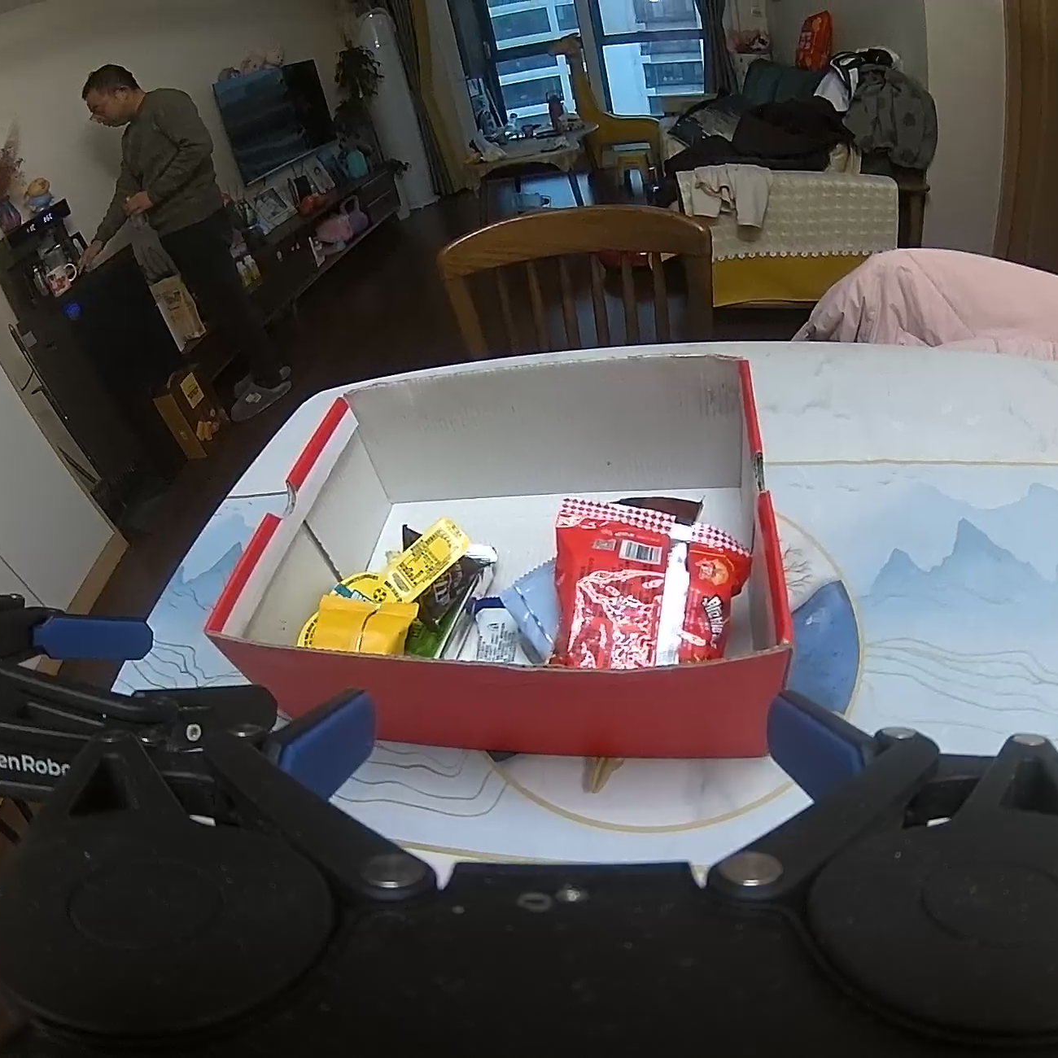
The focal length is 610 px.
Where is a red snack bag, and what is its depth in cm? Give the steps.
Location: (648, 585)
Endpoints: (555, 583), (741, 586)
Size in the image = √((741 − 555)² + (586 − 583)²) = 186 px
Physical size ≈ 9.1 cm
Depth = focal length × physical size / size in the image = 610 × 9.1 / 186 = 29.8 cm
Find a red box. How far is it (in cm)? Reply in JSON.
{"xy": [485, 446], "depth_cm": 42.8}
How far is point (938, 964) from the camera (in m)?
0.037
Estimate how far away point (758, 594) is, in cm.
30.6
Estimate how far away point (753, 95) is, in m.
2.827
